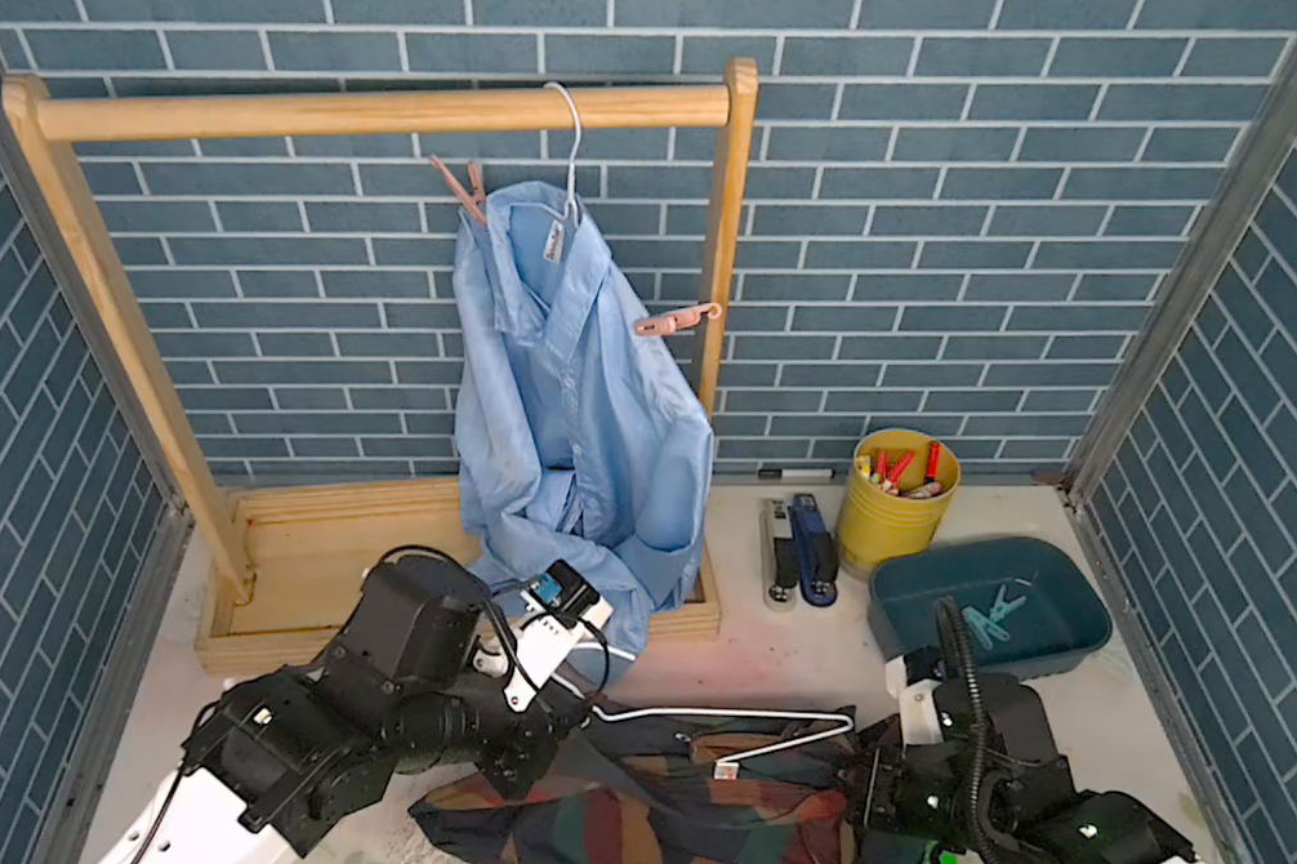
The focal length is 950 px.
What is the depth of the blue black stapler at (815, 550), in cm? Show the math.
Edge pixels: (805, 493), (825, 606)
Physical span ~ 14.4 cm
Span in pixels = sqrt((825 - 805)**2 + (606 - 493)**2) = 115 px
Distance from the camera = focal length * physical span / span in pixels = 950 * 14.4 / 115 = 119.0 cm
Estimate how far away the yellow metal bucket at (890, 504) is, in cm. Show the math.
Edge pixels: (859, 578), (921, 429)
Physical span ~ 18.0 cm
Span in pixels = sqrt((921 - 859)**2 + (578 - 429)**2) = 161 px
Distance from the camera = focal length * physical span / span in pixels = 950 * 18.0 / 161 = 106.2 cm
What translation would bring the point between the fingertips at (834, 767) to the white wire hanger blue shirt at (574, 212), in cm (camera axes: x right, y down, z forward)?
-22.4, -46.4, -4.1
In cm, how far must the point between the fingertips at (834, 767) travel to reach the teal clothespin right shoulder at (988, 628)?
36.7
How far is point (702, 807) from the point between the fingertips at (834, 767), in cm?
13.4
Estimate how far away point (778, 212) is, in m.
0.985
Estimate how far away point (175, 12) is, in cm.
83.5
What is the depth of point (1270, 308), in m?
0.939
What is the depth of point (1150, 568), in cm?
113.9
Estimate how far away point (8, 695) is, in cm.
92.1
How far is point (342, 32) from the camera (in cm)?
85.1
